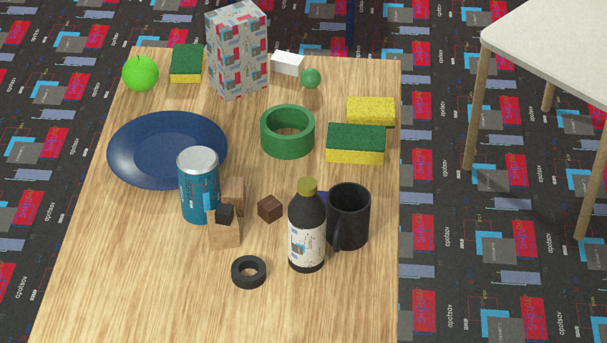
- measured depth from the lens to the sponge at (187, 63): 1.9 metres
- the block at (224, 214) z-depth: 1.5 metres
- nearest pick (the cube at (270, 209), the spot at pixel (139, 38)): the cube at (270, 209)
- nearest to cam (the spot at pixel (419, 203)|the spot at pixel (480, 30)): the spot at pixel (419, 203)
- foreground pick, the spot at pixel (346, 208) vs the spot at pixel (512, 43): the spot at pixel (346, 208)
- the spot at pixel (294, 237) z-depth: 1.5 metres
